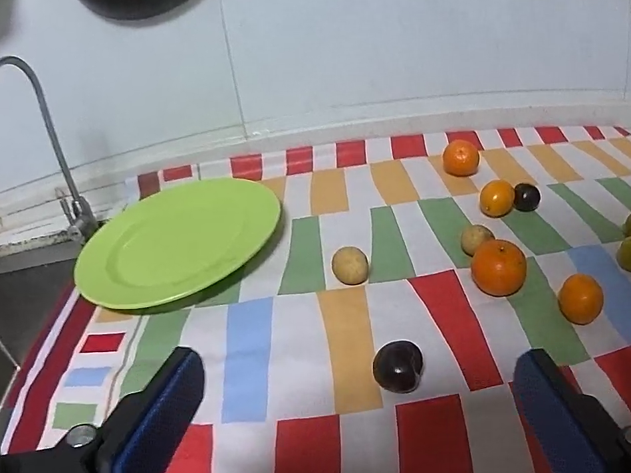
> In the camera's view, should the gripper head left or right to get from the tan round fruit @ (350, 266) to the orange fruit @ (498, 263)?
right
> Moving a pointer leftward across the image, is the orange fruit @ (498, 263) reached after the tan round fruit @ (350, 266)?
no
